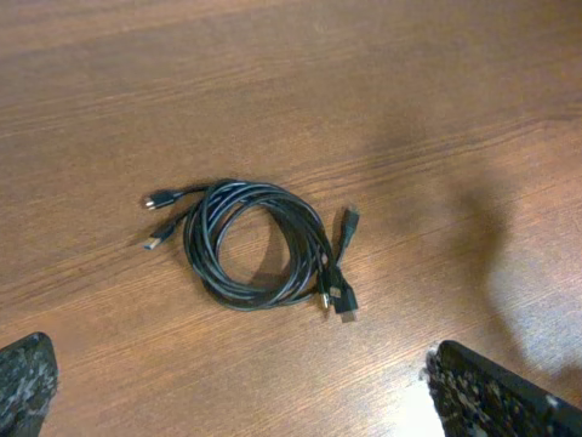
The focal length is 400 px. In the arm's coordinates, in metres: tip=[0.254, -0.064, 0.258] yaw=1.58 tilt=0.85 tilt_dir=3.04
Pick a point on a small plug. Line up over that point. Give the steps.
Small plug: pixel (163, 198)
Where the gripper would land: (209, 374)
Offset right in the picture ≈ -0.054 m
Offset up in the picture ≈ 0.158 m
Picture right, in the arm's axes = (cos(yaw), sin(yaw)) = (cos(1.58), sin(1.58)) = (-0.009, 1.000)
Picture up, in the arm's axes = (-sin(yaw), cos(yaw)) = (-1.000, -0.009)
Move = offset right × picture right + offset up × picture up = -0.054 × (-0.009, 1.000) + 0.158 × (-1.000, -0.009) = (-0.158, -0.055) m
New position = tip + move = (0.254, -0.064) + (-0.158, -0.055) = (0.096, -0.119) m
Length of the move = √((-0.158)² + (-0.055)²) = 0.167 m
Lined up already (within 0.02 m)? 0.167 ≥ 0.02, so no
